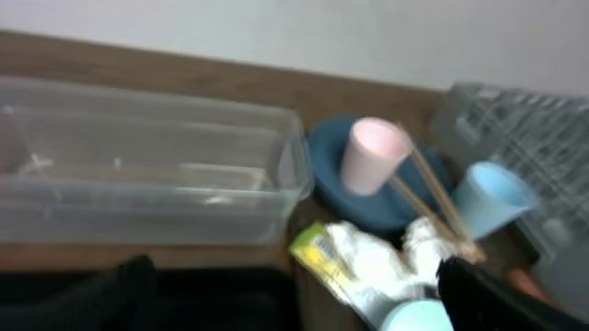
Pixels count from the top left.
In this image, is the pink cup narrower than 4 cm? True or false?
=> false
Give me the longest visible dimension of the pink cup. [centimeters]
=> 10.4 cm
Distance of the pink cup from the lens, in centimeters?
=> 35.3 cm
